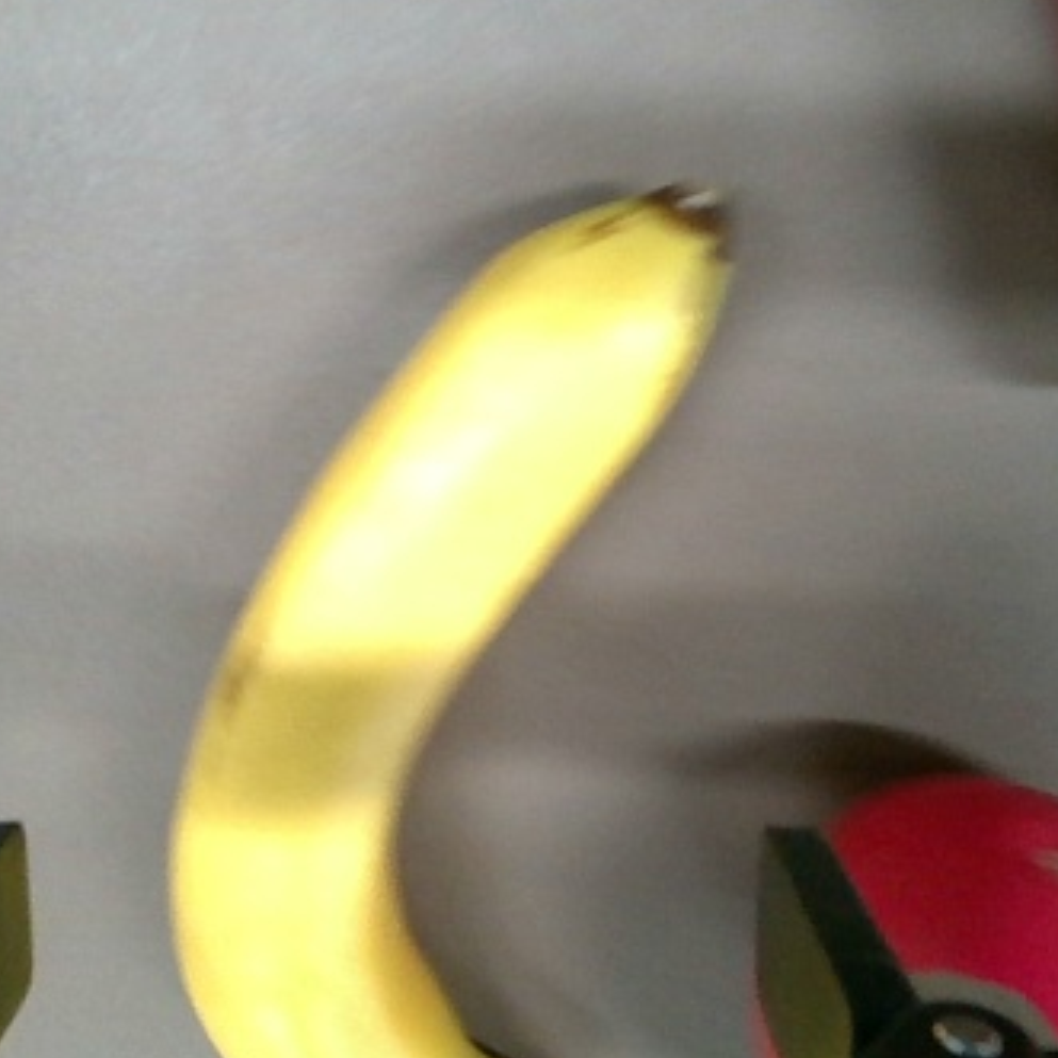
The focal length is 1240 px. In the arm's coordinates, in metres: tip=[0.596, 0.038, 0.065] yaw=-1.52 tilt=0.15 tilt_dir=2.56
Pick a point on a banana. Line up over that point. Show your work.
Banana: pixel (397, 701)
Where the gripper would land: (430, 747)
Gap right in the picture ≈ -0.004 m
Gap up in the picture ≈ 0.011 m
Picture right, in the arm's axes = (cos(yaw), sin(yaw)) = (cos(-1.52), sin(-1.52)) = (0.051, -0.999)
Picture up, in the arm's axes = (-sin(yaw), cos(yaw)) = (0.999, 0.051)
Move = gap right * picture right + gap up * picture up = -0.004 * (0.051, -0.999) + 0.011 * (0.999, 0.051) = (0.011, 0.005) m
Target = tip + move = (0.596, 0.038) + (0.011, 0.005) = (0.607, 0.043) m
Distance to move = sqrt(0.011^2 + 0.005^2) = 0.012 m
Lined up before moving (within 0.02 m)? 0.012 < 0.02, so yes
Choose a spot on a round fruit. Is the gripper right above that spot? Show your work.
Round fruit: pixel (1037, 925)
Where the gripper would land: (430, 747)
Gap right in the picture ≈ 0.091 m
Gap up in the picture ≈ -0.014 m
Picture right, in the arm's axes = (cos(yaw), sin(yaw)) = (cos(-1.52), sin(-1.52)) = (0.051, -0.999)
Picture up, in the arm's axes = (-sin(yaw), cos(yaw)) = (0.999, 0.051)
Move = gap right * picture right + gap up * picture up = 0.091 * (0.051, -0.999) + (-0.014) * (0.999, 0.051) = (-0.009, -0.092) m
Target = tip + move = (0.596, 0.038) + (-0.009, -0.092) = (0.587, -0.054) m
Distance to move = sqrt((-0.009)^2 + (-0.092)^2) = 0.092 m
Lined up (within 0.02 m)? 0.092 >= 0.02, so no
